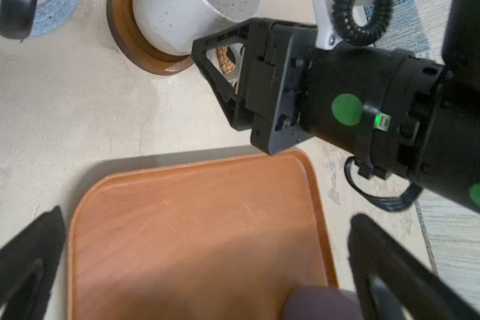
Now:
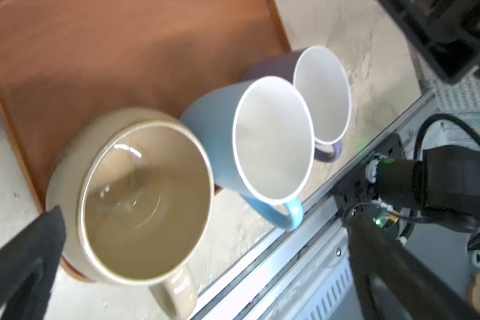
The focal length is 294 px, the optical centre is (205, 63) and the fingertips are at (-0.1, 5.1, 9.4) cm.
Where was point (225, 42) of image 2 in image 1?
[276, 249]
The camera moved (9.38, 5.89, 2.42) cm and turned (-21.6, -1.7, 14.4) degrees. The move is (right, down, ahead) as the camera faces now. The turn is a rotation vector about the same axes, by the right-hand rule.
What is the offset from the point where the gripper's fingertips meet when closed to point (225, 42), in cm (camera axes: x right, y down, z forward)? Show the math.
Same point in image 1: (276, 249)
Lens distortion: small
With the camera's turn undone = (276, 249) rotated by (21.6, 1.7, -14.4) degrees = (301, 100)
Shift in x = 301 - 225 = 76 px
Pixels from centre = 301 - 205 = 96 px
Depth = (focal length · move right - pixels from centre · move ahead) / shift = (294 · 9.38 - 96 · 2.42) / 76 = (2757.72 - 232.32) / 76 = 2525.4 / 76 = 33.2 cm
Right of the camera ≈ 2.3 cm
Down from the camera ≈ -2.2 cm
From the fingertips = (right, down, depth) - fingertips = (2.3, -2.2, 33.2) - (-0.1, 5.1, 9.4) = (2.4, -7.3, 23.8) cm
Is that point where the fingertips would close? no
